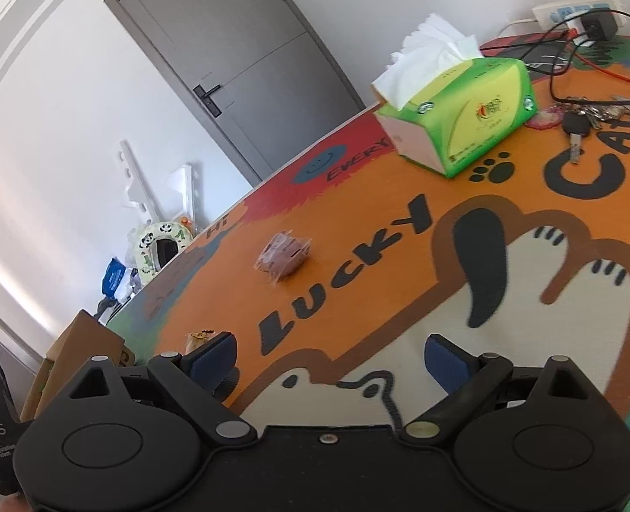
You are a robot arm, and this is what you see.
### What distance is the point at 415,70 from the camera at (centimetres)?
approx. 24.2 cm

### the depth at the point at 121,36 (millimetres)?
approx. 1315 mm

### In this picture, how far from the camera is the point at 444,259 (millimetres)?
approx. 193 mm

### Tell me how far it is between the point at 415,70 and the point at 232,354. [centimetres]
approx. 26.4 cm

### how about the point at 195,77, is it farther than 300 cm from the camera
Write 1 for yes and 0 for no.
0

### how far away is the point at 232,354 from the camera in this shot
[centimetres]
approx. 12.7 cm

